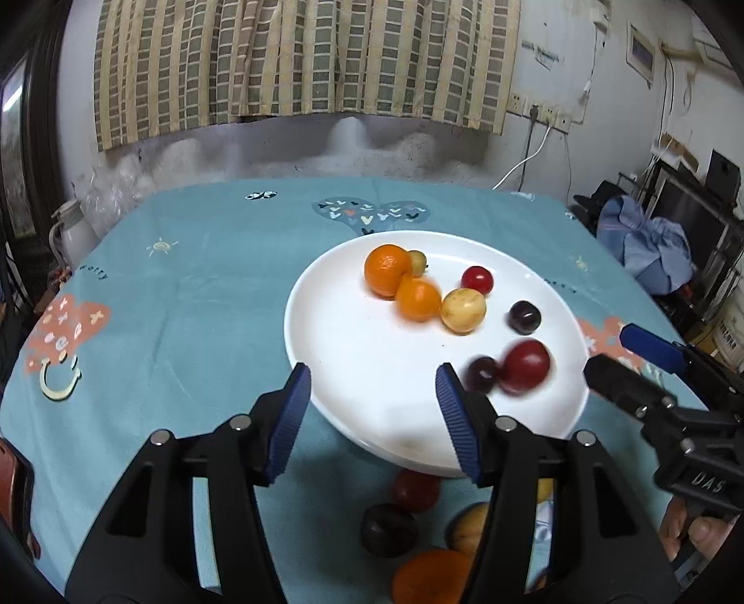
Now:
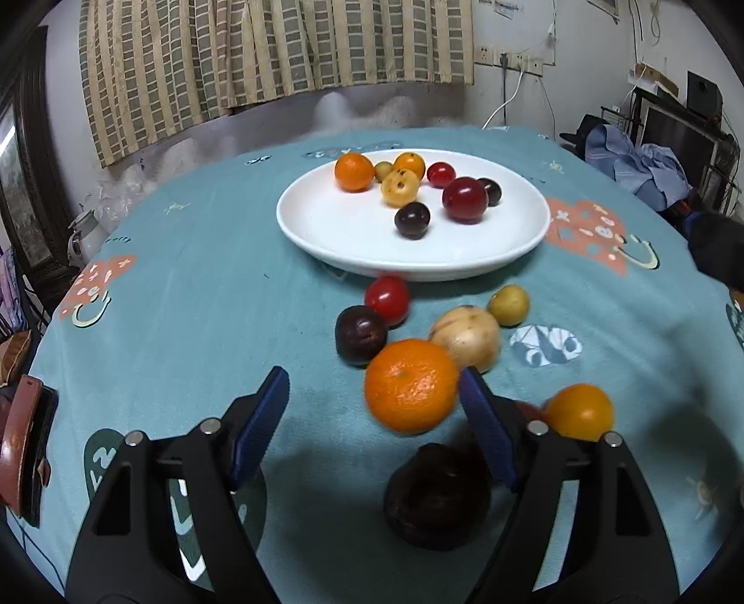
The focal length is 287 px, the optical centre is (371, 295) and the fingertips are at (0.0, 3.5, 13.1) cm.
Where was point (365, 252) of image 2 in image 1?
[393, 413]
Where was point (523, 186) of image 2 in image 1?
[561, 311]
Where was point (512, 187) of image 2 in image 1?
[550, 312]
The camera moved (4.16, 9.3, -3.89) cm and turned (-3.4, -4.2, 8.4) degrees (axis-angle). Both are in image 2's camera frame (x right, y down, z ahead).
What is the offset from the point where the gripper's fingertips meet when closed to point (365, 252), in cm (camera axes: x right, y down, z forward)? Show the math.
Same point in image 1: (393, 413)
Lens distortion: small
Without the rotation = (393, 413) rotated by (3.4, 4.2, -8.4) degrees = (429, 389)
Disparity in y = 389 − 252 = 137 px
Pixels from centre = 389 − 295 = 94 px
Depth = (focal length × move down − pixels from centre × move ahead) ÷ disparity = (287 × 9.3 − 94 × (-3.89)) ÷ 137 = (2669.1 − (-365.66)) ÷ 137 = 3034.76 ÷ 137 = 22.2 cm
Right of the camera = (x − centre x) × depth ÷ focal length = (365 − 371) × 22.2 ÷ 287 = -0.5 cm
Down from the camera = (y − centre y) × depth ÷ focal length = (252 − 295) × 22.2 ÷ 287 = -3.3 cm
Offset = (right, down, depth) − fingertips = (-0.5, -3.3, 22.2) − (0.0, 3.5, 13.1) = (-0.5, -6.8, 9.1) cm
If I closed now, would that point be between the fingertips? no
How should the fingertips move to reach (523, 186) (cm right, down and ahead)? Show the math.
Same point in image 1: (561, 311)
Lens distortion: too large to triangulate
Depth ≈ 25.9 cm
Right of the camera ≈ 16.2 cm
Down from the camera ≈ -11.6 cm
Offset = (right, down, depth) − fingertips = (16.2, -11.6, 25.9) − (0.0, 3.5, 13.1) = (16.2, -15.1, 12.8) cm
If I closed now, would that point be between the fingertips? no
